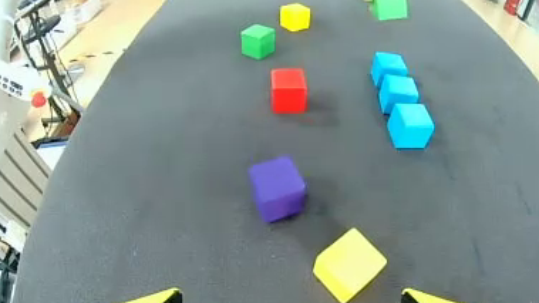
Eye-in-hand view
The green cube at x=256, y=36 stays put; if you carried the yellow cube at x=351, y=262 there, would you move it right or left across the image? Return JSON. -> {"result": "left"}
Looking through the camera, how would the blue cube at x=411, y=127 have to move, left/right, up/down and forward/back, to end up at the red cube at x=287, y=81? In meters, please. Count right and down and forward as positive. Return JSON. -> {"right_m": -0.104, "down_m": -0.044, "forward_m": 0.020}
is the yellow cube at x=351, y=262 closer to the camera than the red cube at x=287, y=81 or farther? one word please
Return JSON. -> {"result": "closer"}
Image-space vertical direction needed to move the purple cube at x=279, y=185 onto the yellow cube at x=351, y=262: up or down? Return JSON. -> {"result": "down"}
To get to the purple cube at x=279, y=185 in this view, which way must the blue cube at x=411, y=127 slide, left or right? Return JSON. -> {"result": "left"}
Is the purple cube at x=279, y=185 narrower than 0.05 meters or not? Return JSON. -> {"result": true}
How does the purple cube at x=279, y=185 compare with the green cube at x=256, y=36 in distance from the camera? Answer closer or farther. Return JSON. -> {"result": "closer"}
